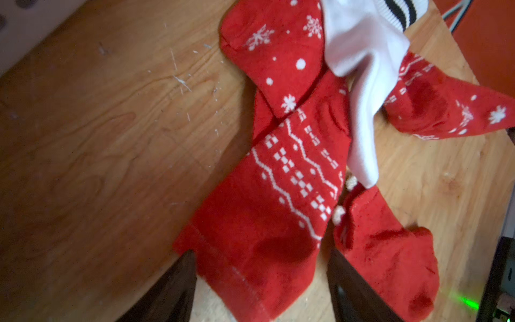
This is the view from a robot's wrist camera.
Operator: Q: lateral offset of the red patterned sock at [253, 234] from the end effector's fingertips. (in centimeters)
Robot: 0.4 left
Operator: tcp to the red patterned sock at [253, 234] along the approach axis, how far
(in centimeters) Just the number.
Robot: 1.3
